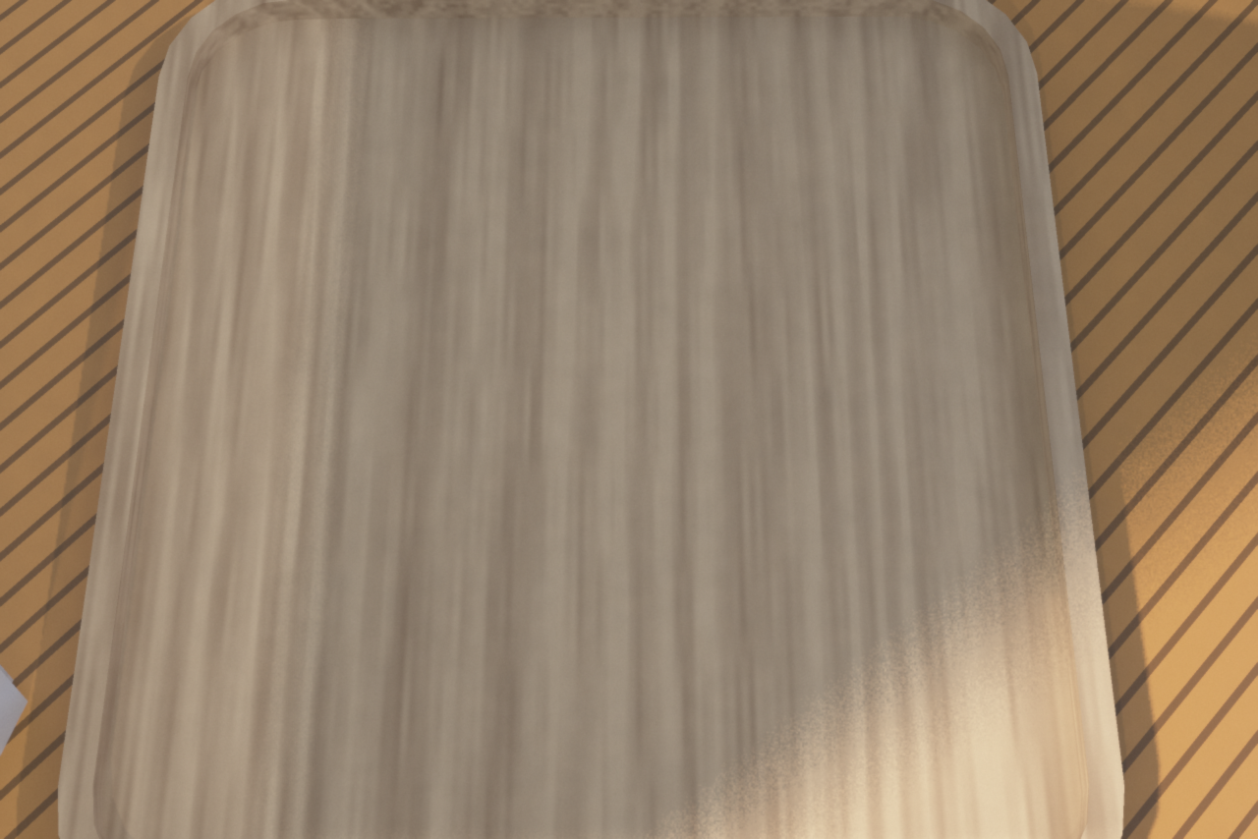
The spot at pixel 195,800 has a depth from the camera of 41.3 centimeters.
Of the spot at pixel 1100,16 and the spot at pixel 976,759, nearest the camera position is the spot at pixel 976,759.
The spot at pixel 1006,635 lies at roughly 42.9 centimeters from the camera.
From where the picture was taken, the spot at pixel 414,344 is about 46.5 centimeters away.
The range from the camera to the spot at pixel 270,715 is 42.2 centimeters.
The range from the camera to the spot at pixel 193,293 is 47.3 centimeters.
